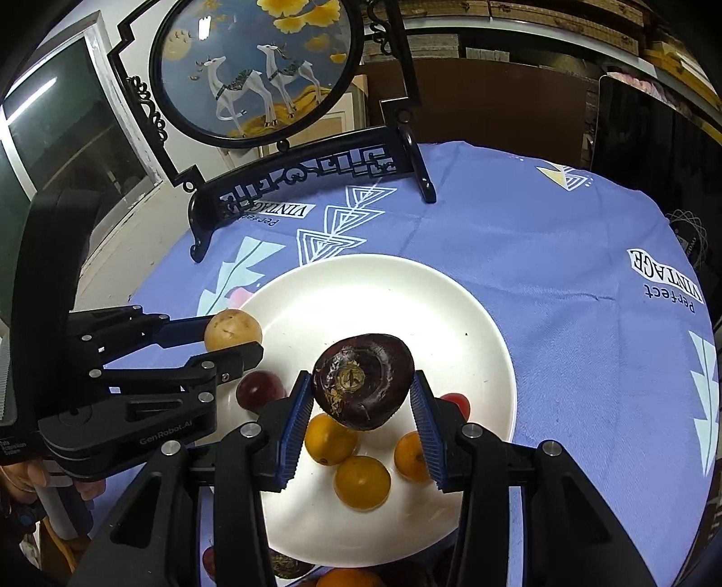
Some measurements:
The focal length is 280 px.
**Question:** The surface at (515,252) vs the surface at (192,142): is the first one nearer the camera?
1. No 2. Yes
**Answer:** 2. Yes

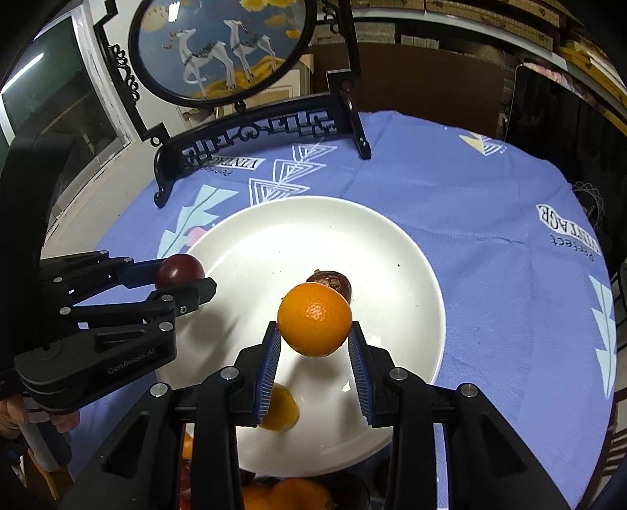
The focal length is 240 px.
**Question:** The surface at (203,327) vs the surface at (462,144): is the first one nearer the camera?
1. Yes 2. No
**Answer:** 1. Yes

